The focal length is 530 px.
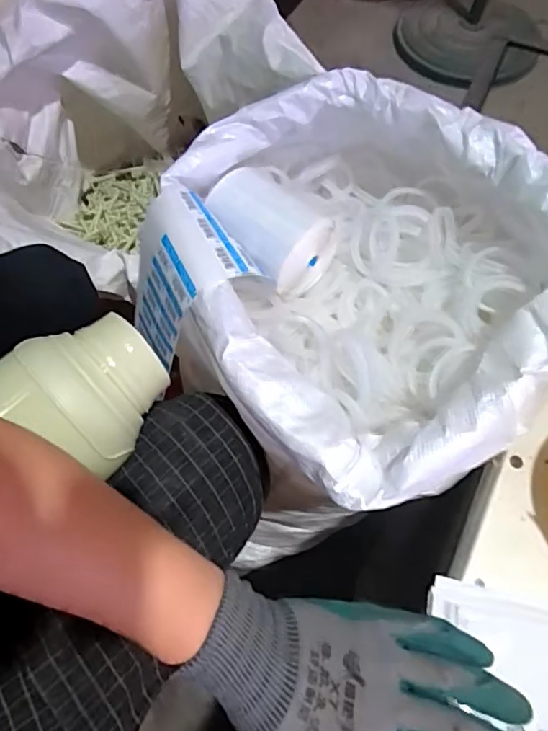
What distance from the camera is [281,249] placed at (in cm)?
47.4

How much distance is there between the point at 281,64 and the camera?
0.759 meters

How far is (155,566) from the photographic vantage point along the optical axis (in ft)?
1.041

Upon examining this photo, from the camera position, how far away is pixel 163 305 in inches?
18.56

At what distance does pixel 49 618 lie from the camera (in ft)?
1.273

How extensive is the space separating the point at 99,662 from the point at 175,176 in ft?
1.312

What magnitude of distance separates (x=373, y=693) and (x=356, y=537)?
45.8 centimetres

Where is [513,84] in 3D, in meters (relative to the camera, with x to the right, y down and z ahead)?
(0.685, -0.809, 1.529)

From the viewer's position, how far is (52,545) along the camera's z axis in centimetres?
29.5

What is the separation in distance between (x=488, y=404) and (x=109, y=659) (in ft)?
1.065

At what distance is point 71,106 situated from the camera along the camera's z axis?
0.950 m

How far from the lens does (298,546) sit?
2.633ft

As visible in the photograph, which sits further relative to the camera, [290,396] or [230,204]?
[230,204]

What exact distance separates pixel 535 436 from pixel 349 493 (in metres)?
0.167

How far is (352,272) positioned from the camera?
567 millimetres

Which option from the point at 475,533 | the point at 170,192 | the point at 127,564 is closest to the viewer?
the point at 127,564

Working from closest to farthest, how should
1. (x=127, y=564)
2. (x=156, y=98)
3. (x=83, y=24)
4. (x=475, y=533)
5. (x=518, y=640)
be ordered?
(x=127, y=564), (x=518, y=640), (x=475, y=533), (x=83, y=24), (x=156, y=98)

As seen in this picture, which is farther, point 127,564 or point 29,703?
point 29,703

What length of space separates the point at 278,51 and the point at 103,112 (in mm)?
411

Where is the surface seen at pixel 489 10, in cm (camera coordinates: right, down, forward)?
(58.9, -97.7, 143.8)

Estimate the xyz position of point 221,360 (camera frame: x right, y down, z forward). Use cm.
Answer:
(-4.2, -0.5, 41.6)

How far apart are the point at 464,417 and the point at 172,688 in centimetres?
60.7
